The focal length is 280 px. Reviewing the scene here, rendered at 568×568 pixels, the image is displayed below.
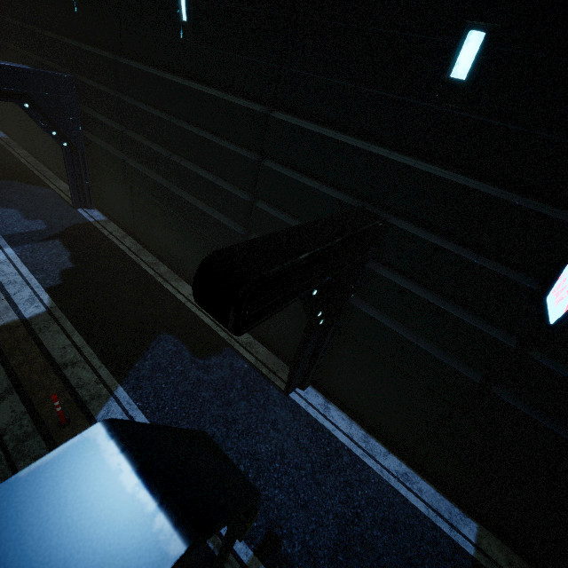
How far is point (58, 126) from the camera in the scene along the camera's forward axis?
33.8 feet

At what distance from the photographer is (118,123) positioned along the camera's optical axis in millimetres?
9672

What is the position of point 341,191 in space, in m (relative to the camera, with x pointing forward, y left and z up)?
(5.59, -1.13, 1.83)

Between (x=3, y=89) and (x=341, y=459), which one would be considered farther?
(x=3, y=89)

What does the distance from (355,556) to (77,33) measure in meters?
16.0

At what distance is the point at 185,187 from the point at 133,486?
28.3 ft

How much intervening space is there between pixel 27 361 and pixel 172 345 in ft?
10.2

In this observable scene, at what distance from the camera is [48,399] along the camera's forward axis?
594 cm

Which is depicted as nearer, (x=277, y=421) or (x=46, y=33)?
(x=277, y=421)

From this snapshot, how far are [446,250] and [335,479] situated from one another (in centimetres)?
513

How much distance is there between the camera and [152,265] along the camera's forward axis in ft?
34.1

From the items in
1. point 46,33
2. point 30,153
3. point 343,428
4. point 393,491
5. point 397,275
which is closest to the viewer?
point 397,275

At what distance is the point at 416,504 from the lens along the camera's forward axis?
599 centimetres

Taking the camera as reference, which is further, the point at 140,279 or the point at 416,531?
the point at 140,279

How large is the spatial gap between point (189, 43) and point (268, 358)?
8.16 meters

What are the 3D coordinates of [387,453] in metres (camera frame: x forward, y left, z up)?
(6.73, -2.45, -4.03)

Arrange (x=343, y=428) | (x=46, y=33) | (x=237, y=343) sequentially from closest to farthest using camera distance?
(x=343, y=428) < (x=237, y=343) < (x=46, y=33)

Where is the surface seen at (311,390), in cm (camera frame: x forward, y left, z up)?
(768, -73, -287)

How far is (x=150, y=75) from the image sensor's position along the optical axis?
7574mm

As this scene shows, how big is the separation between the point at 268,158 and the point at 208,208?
2544 millimetres

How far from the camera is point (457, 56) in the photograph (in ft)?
12.7

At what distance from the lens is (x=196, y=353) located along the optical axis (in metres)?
7.76

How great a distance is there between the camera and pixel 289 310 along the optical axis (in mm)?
7570
